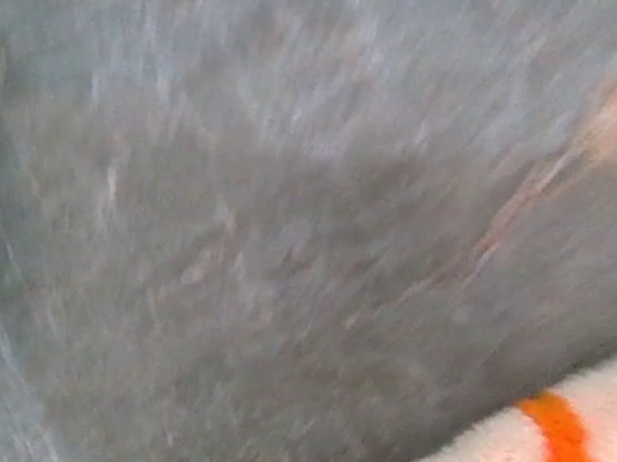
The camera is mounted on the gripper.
<question>How much distance separates the camera from the spot at (138, 142) in centimetres? Just the number.</question>
<answer>11.8</answer>
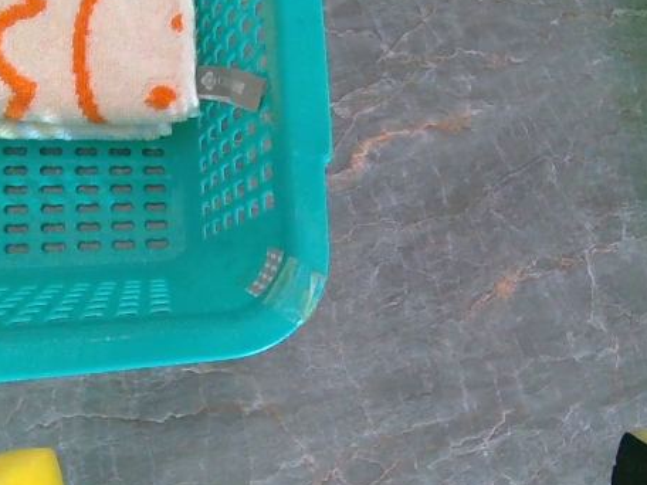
<question>How much distance separates the camera from the spot at (74, 446) in centimetres? Just the number.</question>
<answer>24.8</answer>
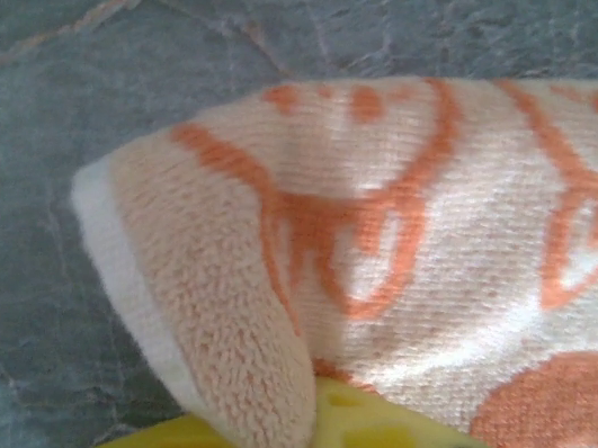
<question>How much distance separates the camera from the spot at (514, 289) in centimetres? Just the number.</question>
<answer>9.2</answer>
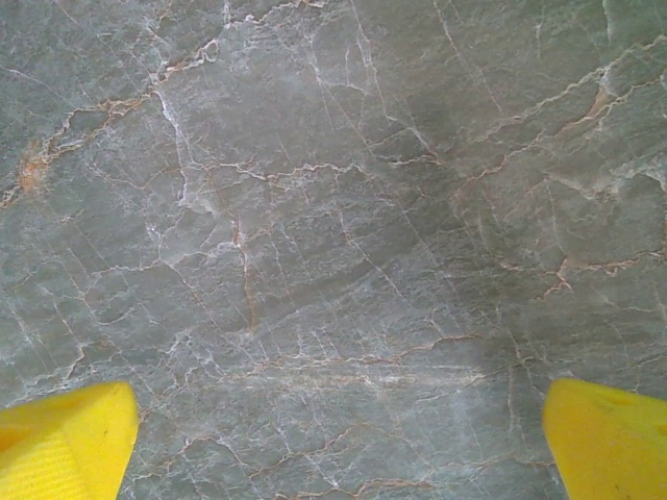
<question>How much distance separates the camera from the spot at (119, 149) in centimetres? Just the number.</question>
<answer>14.5</answer>
